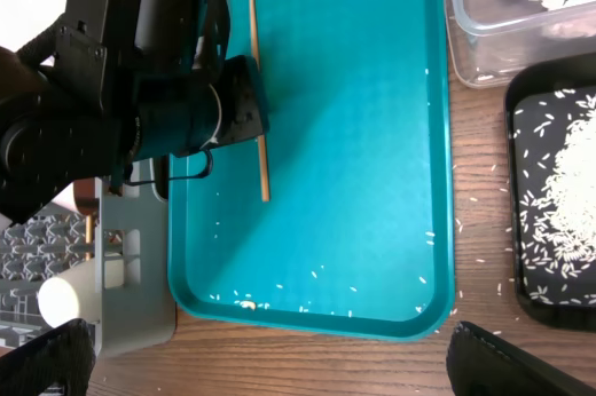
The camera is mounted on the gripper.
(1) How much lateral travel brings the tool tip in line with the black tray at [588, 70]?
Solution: 230 millimeters right, roughly.
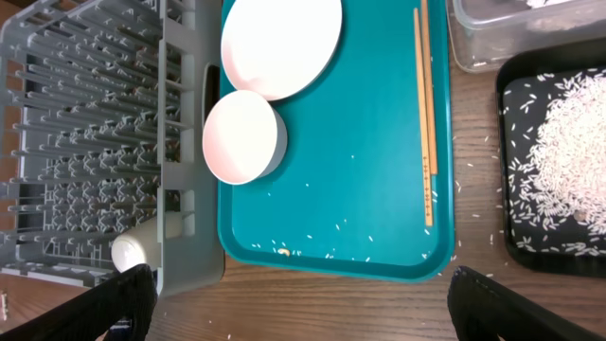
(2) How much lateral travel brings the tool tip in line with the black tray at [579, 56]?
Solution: 240 millimeters right, roughly.
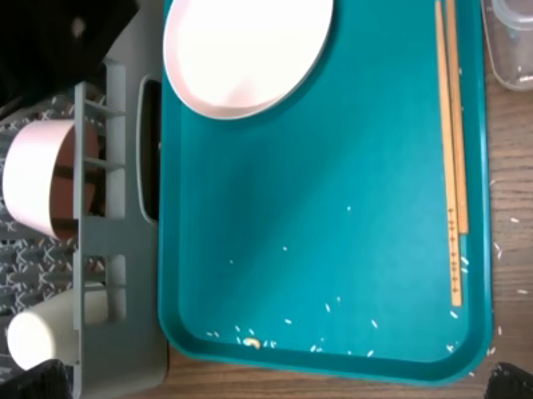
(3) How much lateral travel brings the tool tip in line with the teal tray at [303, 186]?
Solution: 23 millimeters right, roughly.
